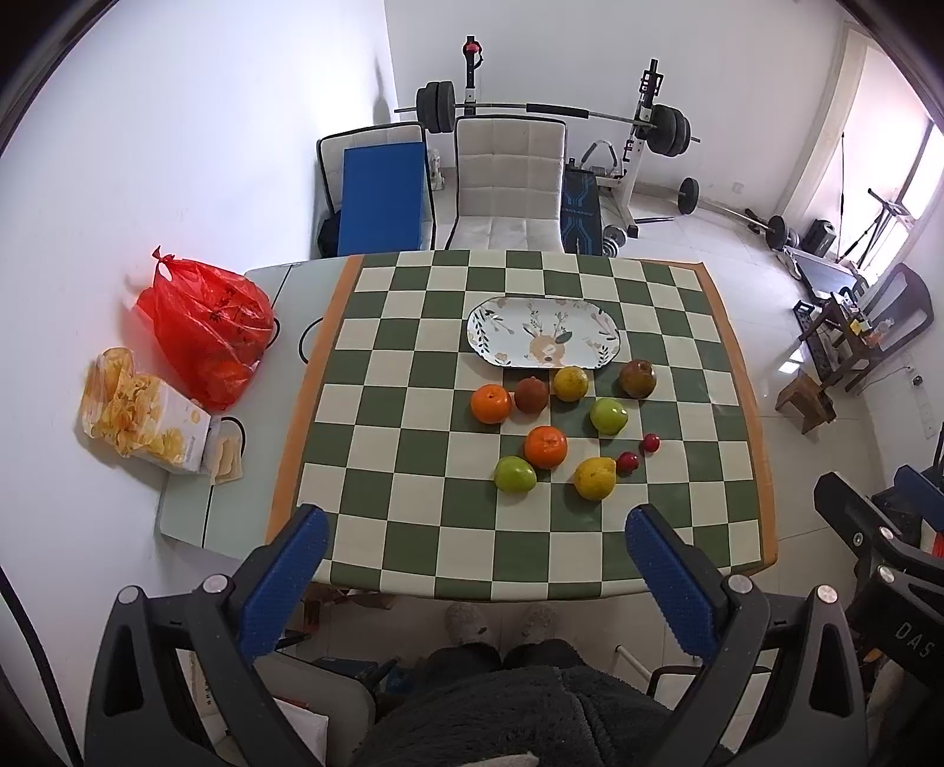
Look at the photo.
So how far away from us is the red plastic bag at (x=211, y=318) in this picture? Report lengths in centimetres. 50.1 cm
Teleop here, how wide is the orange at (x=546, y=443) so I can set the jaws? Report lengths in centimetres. 6.3 cm
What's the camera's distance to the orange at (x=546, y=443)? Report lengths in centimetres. 50.1 cm
